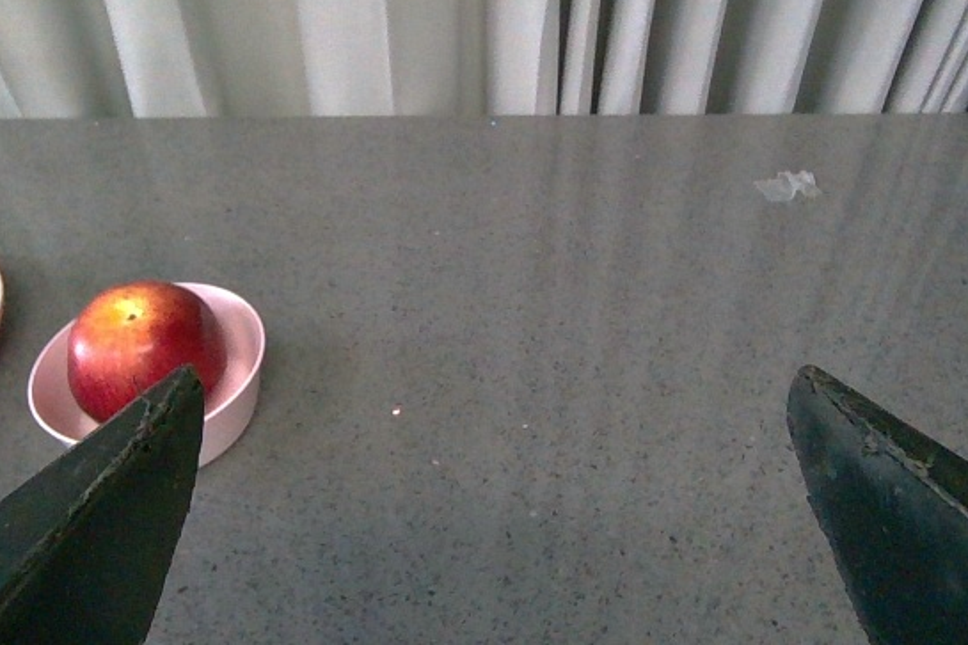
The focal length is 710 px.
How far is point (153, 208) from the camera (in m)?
0.586
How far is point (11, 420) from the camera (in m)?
0.396
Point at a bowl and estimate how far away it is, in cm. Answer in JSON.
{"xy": [240, 366], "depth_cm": 39.9}
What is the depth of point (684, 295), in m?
0.487
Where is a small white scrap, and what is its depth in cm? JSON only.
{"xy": [785, 187], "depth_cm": 61.1}
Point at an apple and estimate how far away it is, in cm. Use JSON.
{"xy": [139, 343], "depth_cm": 34.4}
